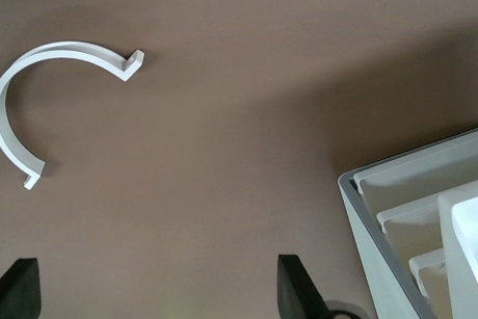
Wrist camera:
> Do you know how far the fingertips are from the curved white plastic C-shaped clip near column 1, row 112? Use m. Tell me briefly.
0.300 m from the fingertips.
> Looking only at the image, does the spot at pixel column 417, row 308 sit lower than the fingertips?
Yes.
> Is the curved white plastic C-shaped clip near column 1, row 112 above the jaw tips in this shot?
Yes.
